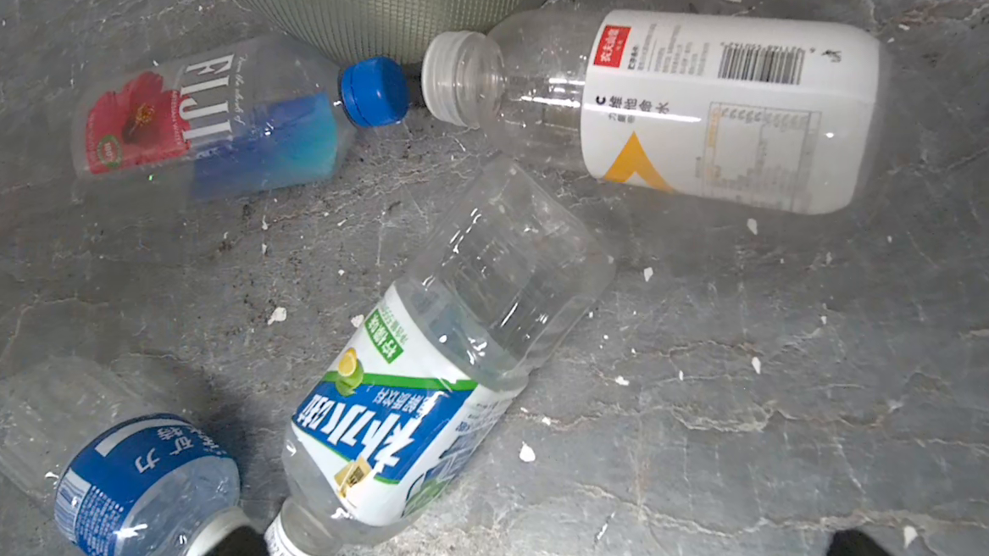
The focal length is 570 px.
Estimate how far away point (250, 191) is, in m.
0.321
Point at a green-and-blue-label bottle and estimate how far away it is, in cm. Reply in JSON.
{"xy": [423, 389], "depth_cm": 22.2}
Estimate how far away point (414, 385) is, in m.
0.223
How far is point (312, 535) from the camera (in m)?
0.251
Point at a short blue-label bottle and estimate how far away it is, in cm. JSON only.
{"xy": [140, 496], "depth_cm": 25.8}
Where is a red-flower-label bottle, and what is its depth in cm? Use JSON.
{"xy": [209, 125], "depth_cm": 26.9}
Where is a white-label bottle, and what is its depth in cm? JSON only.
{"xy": [731, 107], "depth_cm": 20.0}
